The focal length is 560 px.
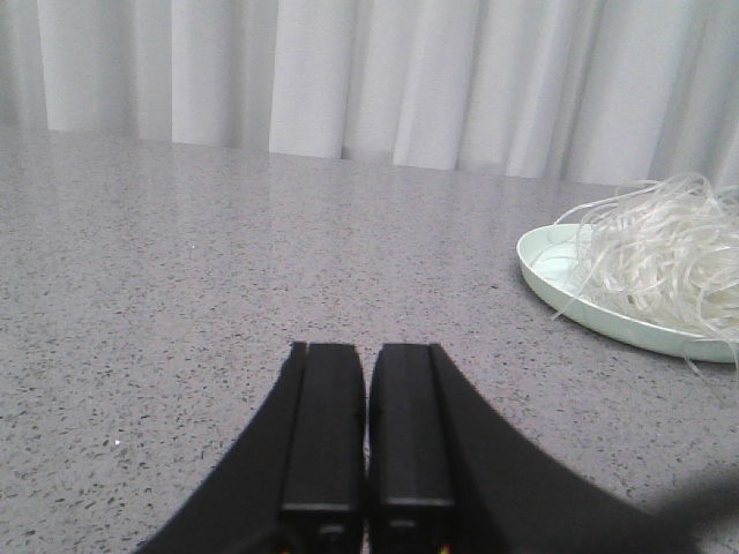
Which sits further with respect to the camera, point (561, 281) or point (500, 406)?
point (561, 281)

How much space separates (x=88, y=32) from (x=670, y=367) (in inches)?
27.33

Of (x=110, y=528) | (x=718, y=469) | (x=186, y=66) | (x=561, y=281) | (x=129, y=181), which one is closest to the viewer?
(x=110, y=528)

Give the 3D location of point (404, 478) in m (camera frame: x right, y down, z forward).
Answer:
(0.005, 0.031, 0.078)

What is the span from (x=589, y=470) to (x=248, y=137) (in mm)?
611

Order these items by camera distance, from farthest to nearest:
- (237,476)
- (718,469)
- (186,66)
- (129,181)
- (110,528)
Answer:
1. (186,66)
2. (129,181)
3. (718,469)
4. (110,528)
5. (237,476)

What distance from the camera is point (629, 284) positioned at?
0.325m

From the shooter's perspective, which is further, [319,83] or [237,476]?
[319,83]

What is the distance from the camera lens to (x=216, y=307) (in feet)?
1.084

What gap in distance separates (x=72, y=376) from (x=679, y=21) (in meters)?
0.711

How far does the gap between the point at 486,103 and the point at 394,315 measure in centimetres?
46.2

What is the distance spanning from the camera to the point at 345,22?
671 mm

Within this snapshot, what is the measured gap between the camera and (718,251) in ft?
1.036

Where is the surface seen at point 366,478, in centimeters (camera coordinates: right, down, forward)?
(-0.1, 3.4, 8.5)

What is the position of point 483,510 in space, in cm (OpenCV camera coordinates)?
(1.3, 3.0, 6.5)

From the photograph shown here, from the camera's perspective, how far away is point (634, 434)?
0.843ft

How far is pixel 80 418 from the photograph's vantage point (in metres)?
0.233

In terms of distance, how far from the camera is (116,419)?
23.4 centimetres

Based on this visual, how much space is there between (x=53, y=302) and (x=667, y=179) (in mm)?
725

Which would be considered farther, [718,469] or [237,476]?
[718,469]

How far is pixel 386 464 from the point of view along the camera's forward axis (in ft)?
0.264

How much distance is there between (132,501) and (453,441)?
16.0 cm

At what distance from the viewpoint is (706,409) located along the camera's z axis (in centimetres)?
28.1
